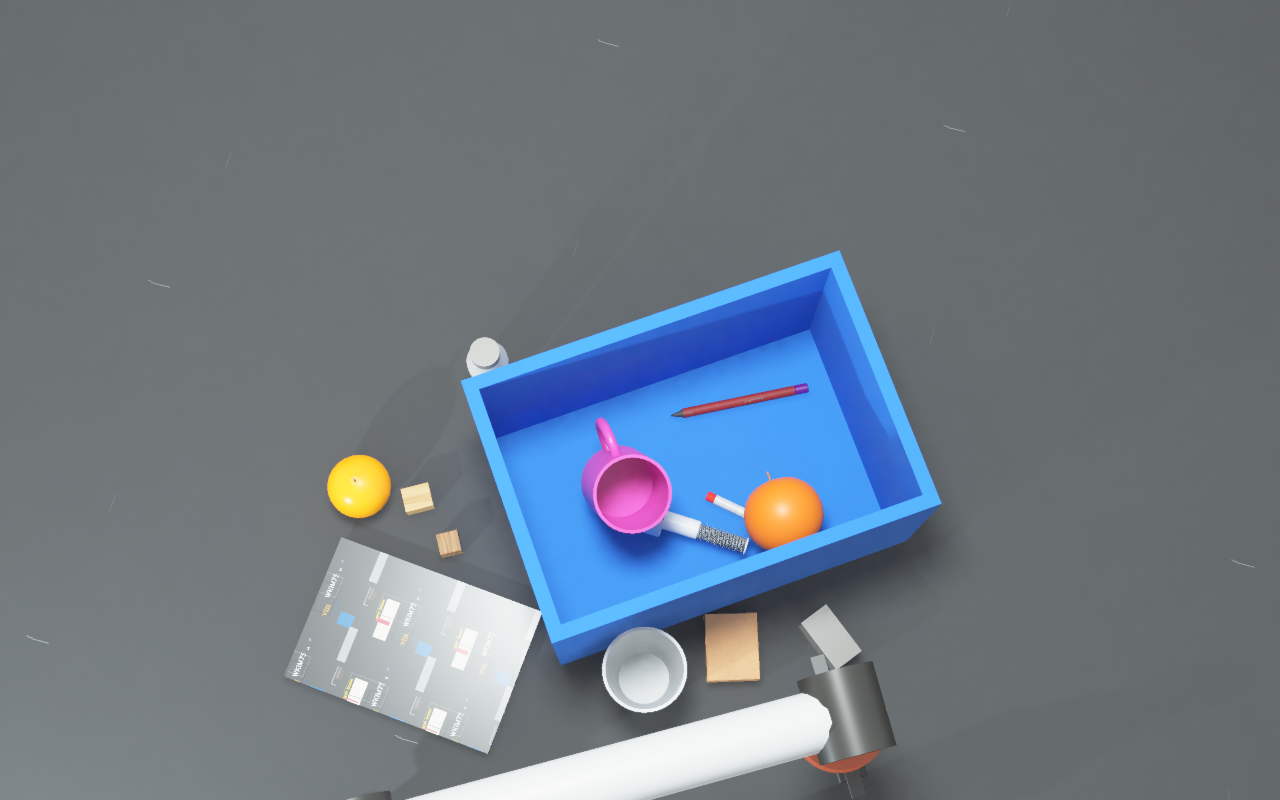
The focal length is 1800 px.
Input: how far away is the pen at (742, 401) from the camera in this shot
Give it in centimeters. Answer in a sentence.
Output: The pen at (742, 401) lies at roughly 189 centimetres from the camera.
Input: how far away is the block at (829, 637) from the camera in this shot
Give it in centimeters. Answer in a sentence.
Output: The block at (829, 637) lies at roughly 181 centimetres from the camera.
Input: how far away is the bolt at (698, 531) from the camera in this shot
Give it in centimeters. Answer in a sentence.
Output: The bolt at (698, 531) lies at roughly 184 centimetres from the camera.
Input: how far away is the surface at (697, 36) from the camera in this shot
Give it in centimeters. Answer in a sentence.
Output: The surface at (697, 36) lies at roughly 200 centimetres from the camera.
